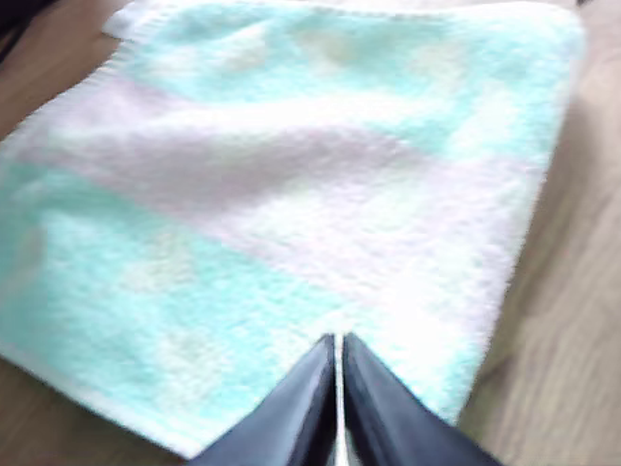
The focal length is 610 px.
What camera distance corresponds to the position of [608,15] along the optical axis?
31.8cm

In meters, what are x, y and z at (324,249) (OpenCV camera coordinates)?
(0.006, 0.007, 0.256)

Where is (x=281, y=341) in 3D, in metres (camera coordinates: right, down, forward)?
(-0.010, 0.040, 0.225)

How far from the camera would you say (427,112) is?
29.3cm

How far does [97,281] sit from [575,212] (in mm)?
197

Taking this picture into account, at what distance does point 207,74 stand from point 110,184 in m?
0.09

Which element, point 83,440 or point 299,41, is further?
point 299,41

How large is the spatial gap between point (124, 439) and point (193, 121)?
0.476 ft

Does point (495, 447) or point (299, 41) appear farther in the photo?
point (299, 41)

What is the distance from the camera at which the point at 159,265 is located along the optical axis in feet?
0.81

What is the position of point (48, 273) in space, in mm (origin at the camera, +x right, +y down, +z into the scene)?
(-109, 17, 259)

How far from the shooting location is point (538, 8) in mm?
304

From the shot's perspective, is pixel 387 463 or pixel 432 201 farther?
pixel 432 201

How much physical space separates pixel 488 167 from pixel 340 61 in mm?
107

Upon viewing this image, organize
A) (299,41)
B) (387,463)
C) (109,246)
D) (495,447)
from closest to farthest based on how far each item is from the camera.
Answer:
(387,463) → (495,447) → (109,246) → (299,41)

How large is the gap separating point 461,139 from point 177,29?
183 mm

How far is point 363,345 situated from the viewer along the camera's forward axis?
12.4 cm

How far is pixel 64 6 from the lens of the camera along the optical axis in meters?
0.39

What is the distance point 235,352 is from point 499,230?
0.372ft

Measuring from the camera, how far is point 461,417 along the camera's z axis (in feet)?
0.69

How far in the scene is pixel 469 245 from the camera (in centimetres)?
24.4

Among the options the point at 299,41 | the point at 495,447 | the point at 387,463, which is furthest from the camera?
the point at 299,41

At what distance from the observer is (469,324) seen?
0.22 m
